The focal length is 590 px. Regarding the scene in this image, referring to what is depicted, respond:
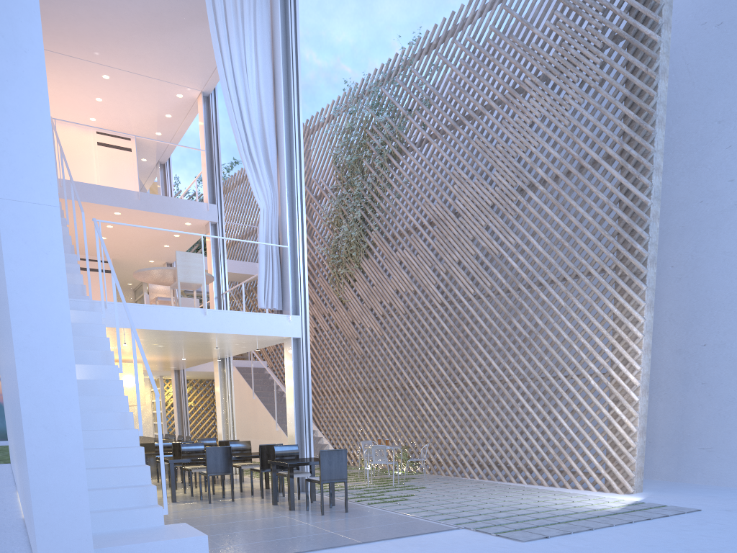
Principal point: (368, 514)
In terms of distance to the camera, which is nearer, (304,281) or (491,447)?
(304,281)

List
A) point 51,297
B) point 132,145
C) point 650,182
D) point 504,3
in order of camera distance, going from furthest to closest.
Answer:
1. point 132,145
2. point 504,3
3. point 650,182
4. point 51,297

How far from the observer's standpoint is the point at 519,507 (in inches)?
155

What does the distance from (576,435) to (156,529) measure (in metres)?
3.41

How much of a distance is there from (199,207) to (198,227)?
303 millimetres

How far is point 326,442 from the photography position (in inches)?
297

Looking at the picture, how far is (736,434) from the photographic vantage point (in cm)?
473

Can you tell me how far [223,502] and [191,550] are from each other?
1867 mm

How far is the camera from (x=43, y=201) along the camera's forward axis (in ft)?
6.80

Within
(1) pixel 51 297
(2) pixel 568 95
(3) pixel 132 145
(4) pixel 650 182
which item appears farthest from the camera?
(3) pixel 132 145

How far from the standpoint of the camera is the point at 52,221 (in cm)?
210

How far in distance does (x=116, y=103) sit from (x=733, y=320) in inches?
241

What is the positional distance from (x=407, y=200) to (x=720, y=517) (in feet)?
14.2

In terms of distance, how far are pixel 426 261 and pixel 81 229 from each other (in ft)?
11.8

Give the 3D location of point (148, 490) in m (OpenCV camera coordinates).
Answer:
(-1.08, -0.12, 2.92)

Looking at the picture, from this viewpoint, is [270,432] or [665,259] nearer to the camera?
[665,259]

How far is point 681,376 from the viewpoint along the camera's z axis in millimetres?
5057

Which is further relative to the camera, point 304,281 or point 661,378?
point 661,378

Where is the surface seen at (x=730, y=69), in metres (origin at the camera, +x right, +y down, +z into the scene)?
(2.74, -3.38, 4.49)

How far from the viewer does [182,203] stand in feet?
19.0

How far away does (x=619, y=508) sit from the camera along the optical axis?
382cm

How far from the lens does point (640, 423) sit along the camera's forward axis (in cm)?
445

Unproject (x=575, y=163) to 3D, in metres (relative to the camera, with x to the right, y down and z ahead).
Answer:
(2.00, -3.39, 5.72)
